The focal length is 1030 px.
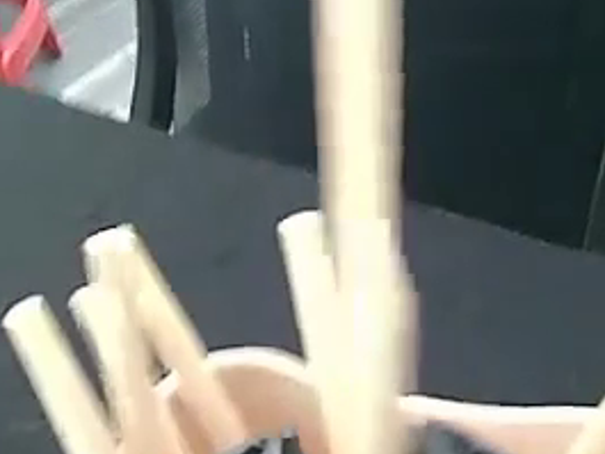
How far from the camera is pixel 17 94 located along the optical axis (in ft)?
1.574

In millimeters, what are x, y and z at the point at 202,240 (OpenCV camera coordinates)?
(-38, 5, 401)

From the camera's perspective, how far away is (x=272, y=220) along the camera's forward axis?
40.6cm

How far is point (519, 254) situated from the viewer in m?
0.381

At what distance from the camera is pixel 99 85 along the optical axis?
1.467m

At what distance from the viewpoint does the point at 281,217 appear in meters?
0.407

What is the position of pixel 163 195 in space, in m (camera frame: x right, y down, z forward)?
(-0.056, -0.013, 0.422)

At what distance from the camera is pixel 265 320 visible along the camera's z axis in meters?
0.369

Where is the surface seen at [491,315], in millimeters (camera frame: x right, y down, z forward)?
(67, 31, 362)

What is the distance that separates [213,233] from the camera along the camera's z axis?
0.404 m

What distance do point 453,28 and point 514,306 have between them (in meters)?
0.276

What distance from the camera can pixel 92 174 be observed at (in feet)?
1.427

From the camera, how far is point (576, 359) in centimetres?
34.4
